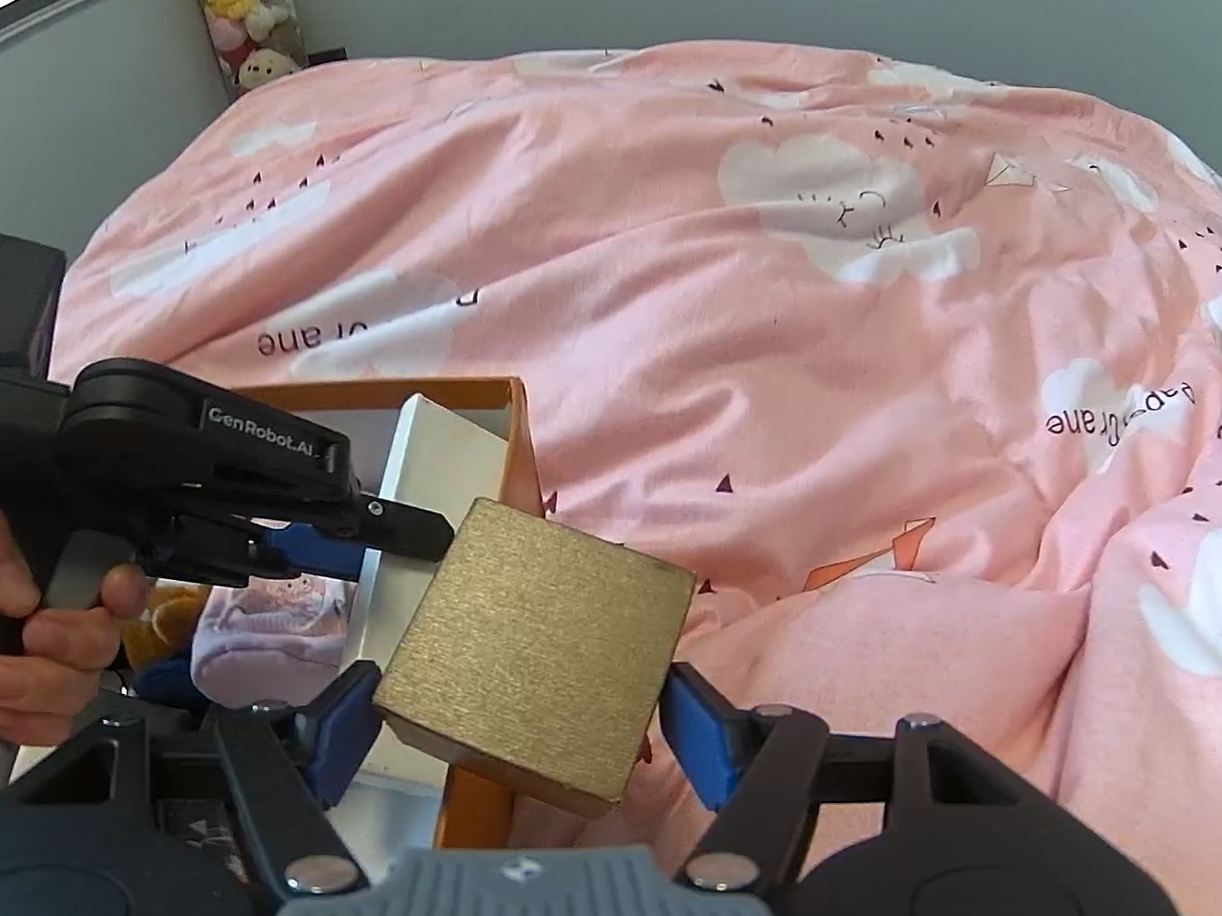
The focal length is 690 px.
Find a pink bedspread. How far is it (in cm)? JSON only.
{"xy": [897, 351], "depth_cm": 37.8}
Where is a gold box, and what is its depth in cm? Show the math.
Location: (527, 671)
Opposite edges: (418, 611), (655, 701)
Span in the image = √((655 - 418)² + (701 - 611)²) = 254 px
True span ≈ 4.7 cm
Depth = focal length · true span / span in the image = 690 · 4.7 / 254 = 12.8 cm
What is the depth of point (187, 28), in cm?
139.0
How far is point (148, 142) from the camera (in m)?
1.431
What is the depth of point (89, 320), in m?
0.462
